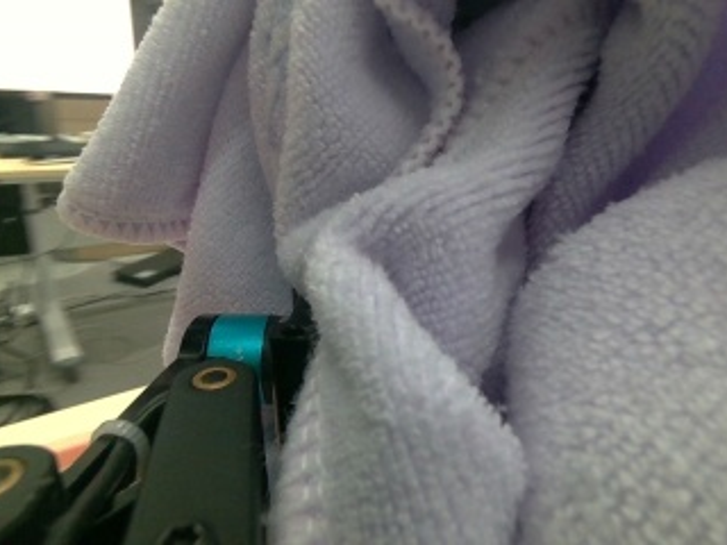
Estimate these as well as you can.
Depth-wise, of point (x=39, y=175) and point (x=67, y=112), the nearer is point (x=39, y=175).
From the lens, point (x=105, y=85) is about 5.3 feet away.
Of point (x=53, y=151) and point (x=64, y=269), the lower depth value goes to point (x=53, y=151).
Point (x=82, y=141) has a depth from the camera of 5.1 feet.
